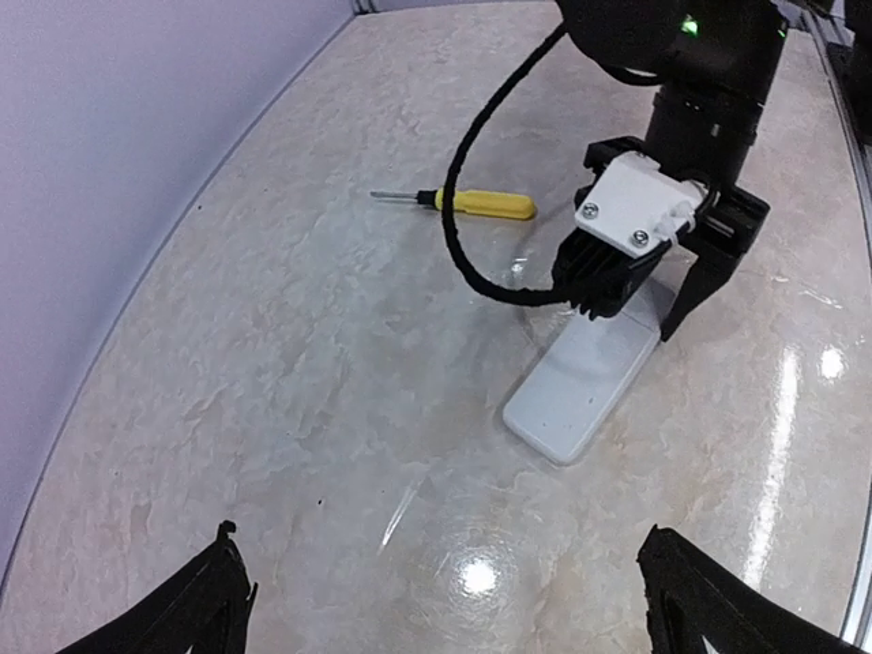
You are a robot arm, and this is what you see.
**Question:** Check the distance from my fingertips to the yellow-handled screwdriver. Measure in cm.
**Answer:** 32.2 centimetres.

